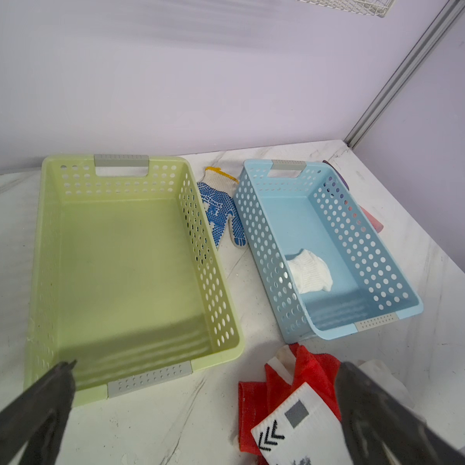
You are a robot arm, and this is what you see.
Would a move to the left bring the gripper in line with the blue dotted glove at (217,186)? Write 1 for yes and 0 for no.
0
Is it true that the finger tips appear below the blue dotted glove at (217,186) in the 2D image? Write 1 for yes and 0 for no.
1.
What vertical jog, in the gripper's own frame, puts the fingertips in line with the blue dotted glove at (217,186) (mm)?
Down 77mm.
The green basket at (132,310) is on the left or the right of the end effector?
Left.
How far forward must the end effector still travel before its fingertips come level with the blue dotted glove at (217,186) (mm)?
439mm.
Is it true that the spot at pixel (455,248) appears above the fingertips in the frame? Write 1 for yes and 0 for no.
1.
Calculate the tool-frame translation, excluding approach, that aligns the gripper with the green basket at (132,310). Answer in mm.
Left 101mm, down 164mm.
